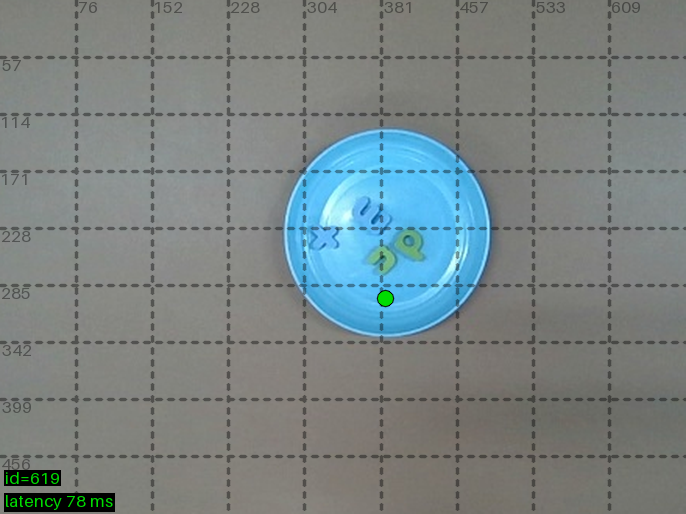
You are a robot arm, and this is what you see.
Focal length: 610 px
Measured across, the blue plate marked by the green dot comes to 20.0 cm.
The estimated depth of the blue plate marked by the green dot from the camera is 61.4 cm.
